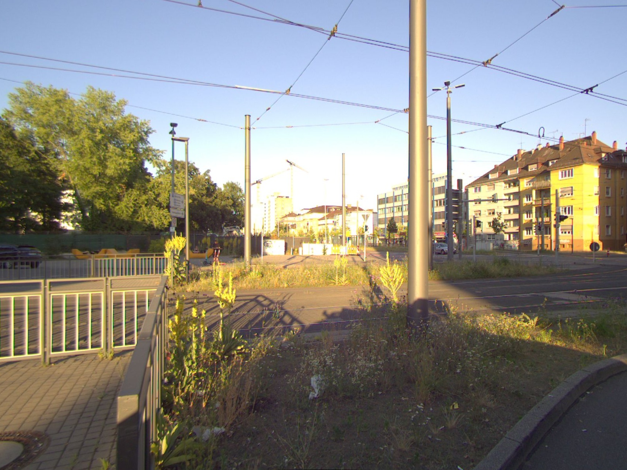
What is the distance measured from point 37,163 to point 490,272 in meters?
58.3

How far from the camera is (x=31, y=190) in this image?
2079 inches

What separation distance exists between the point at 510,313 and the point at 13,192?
56336 mm

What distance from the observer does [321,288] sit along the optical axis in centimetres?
1146

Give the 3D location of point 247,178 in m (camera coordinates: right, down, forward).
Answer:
(-2.71, -2.25, 15.94)

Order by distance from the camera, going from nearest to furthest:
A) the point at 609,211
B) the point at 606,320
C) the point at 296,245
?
the point at 606,320
the point at 296,245
the point at 609,211

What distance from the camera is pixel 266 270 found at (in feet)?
50.4

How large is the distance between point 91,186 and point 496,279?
5272 centimetres

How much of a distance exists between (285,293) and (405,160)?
19.9 feet

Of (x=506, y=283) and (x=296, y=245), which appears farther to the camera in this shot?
(x=296, y=245)

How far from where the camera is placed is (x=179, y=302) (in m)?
9.16

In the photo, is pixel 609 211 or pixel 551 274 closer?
pixel 551 274

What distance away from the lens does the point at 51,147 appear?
186 feet

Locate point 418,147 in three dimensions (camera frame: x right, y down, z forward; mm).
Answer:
(1397, -1122, 5094)

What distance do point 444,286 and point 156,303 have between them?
828 centimetres

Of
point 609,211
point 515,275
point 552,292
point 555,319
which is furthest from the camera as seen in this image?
point 609,211

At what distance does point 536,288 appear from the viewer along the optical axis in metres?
11.2

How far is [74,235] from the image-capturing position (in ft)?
142

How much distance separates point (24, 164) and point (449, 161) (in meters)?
49.5

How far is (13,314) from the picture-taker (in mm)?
7577

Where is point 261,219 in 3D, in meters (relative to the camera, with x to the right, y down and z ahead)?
(-3.46, -0.97, 26.18)

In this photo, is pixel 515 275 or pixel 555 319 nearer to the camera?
pixel 555 319

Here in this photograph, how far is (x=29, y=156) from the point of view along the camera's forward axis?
5505cm
